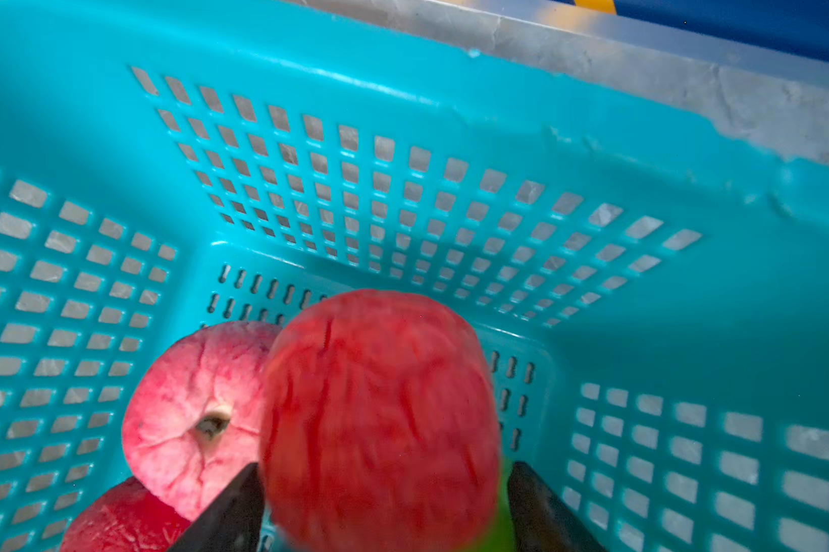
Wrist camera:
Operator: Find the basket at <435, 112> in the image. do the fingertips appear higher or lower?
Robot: In the image, the fingertips appear lower than the basket at <435, 112>.
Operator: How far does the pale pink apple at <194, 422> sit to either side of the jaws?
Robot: Best guess: 6.3 cm to the left.
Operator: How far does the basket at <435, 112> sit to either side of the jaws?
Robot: Best guess: 1.1 cm to the right.
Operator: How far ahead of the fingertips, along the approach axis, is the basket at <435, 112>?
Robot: Something like 2.8 cm.
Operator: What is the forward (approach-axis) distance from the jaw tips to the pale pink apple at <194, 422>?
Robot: 1.7 cm more.
